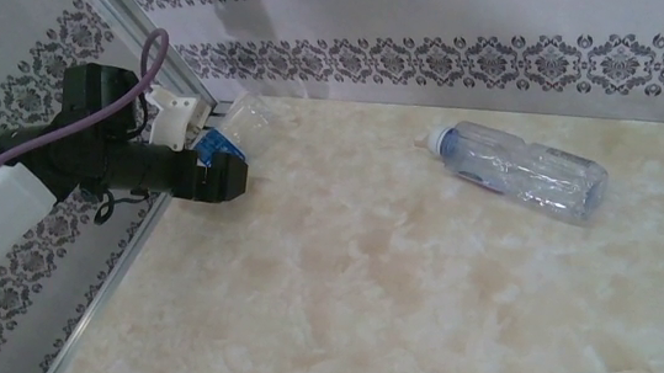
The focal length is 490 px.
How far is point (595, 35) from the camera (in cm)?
43.2
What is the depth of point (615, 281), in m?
0.424
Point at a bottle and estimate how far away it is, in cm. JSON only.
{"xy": [552, 180], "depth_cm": 44.9}
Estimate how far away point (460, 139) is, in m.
0.505
